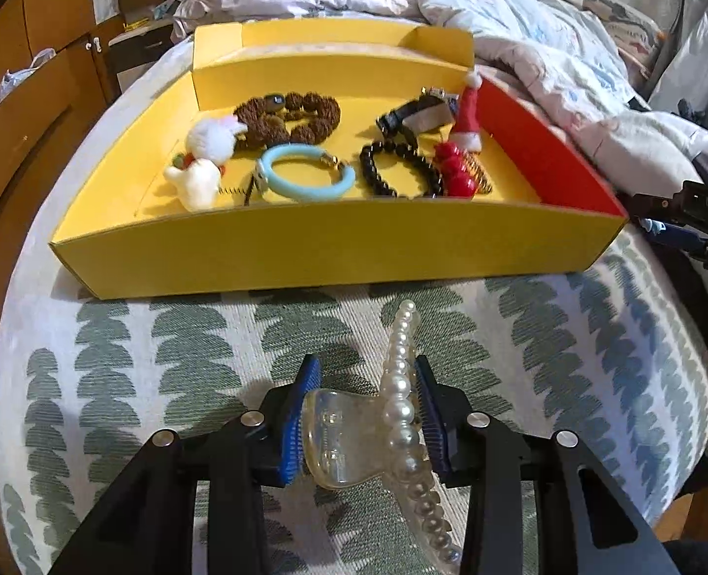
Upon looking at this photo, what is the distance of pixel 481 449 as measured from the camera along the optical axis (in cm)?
6.5

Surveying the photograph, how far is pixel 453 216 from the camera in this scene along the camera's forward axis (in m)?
0.12

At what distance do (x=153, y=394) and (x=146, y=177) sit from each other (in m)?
0.17

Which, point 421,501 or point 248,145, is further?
point 248,145

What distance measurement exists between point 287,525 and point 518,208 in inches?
7.01

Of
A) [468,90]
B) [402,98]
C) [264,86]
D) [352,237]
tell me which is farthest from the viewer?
[402,98]

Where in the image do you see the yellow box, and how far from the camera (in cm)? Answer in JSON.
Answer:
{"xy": [338, 241], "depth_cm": 12.7}

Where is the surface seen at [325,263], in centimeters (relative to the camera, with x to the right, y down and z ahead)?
(-1.3, -1.1, 13.8)

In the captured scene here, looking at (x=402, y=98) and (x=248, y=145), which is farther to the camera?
(x=402, y=98)

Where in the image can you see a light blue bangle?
[305, 173]

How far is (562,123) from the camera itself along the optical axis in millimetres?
315

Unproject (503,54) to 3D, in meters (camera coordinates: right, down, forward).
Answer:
(0.273, -0.430, 0.386)

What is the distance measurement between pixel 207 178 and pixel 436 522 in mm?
195

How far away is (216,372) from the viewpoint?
140mm

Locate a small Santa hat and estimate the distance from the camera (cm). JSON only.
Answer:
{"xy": [468, 113], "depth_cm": 20.0}

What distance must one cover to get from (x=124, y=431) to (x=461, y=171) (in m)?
0.25

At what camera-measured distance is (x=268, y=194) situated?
0.603 ft

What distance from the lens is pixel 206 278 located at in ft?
0.45

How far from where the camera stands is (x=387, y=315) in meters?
0.16

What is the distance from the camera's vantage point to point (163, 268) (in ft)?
0.42

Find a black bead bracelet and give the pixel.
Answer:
(398, 167)
